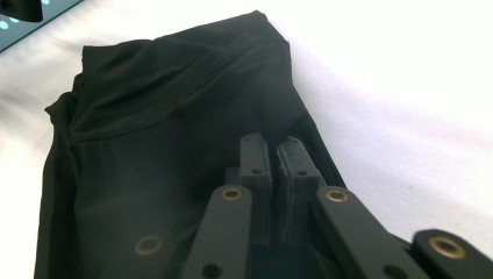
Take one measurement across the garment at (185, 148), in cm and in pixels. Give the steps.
True size ≈ 20.4 cm
Edge pixels: (43, 178), (313, 122)
Apparent size = √((313 − 43)² + (178 − 122)²) = 276 px
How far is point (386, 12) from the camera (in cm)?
23.0
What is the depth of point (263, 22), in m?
0.236
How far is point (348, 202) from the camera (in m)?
0.070
